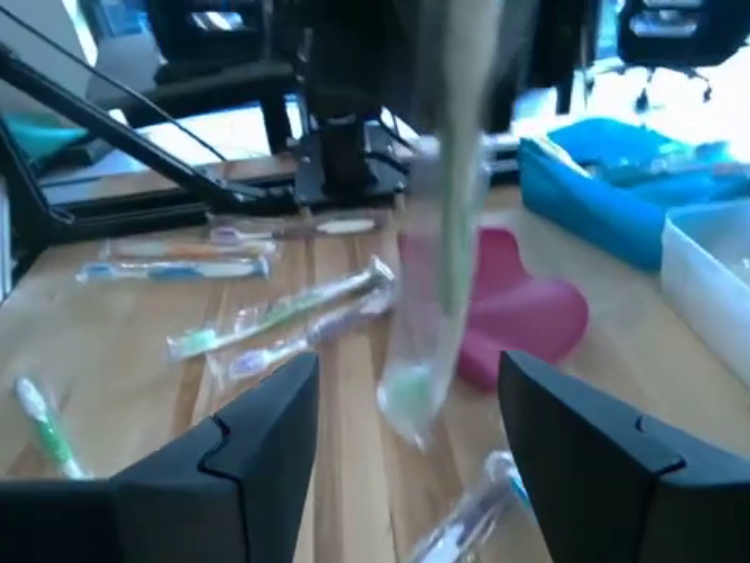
Determine if the end effector, advanced 0.3 metres along its pointing direction, would still be short of the toothbrush at [52, 438].
(A) Yes
(B) No
B
wrist view, fingers at the toothbrush at [52, 438], up or down?
(A) down
(B) up
A
what sideways move puts the gripper in line with the toothbrush at [52, 438]?
(A) left 0.229 metres
(B) right 0.229 metres
A
